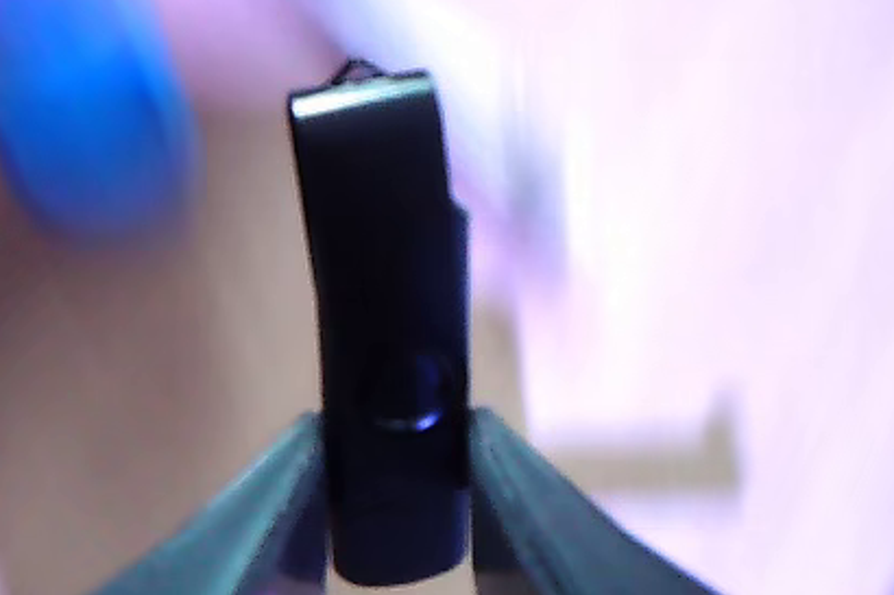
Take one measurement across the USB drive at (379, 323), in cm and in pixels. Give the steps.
Real size ≈ 1.8 cm
Opposite edges: (319, 330), (468, 315)
Size in the image = √((468 - 319)² + (330 - 315)²) = 150 px
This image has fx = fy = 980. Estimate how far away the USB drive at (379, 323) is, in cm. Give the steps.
Depth = focal length · real size / size in the image = 980 · 1.8 / 150 = 11.8 cm
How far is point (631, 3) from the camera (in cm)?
23.0
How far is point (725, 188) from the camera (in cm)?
22.3
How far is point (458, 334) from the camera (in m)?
0.12
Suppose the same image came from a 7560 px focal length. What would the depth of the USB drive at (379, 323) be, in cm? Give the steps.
Depth = focal length · real size / size in the image = 7560 · 1.8 / 150 = 90.7 cm
